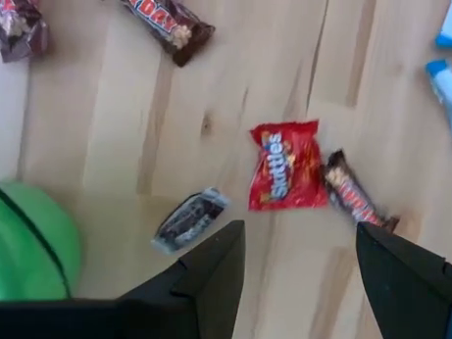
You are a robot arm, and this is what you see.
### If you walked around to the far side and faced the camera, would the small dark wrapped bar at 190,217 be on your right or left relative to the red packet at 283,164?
right

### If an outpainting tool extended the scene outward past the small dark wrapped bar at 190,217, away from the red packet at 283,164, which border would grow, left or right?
left

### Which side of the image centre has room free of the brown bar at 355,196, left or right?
left

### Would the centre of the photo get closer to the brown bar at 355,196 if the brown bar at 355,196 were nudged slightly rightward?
no

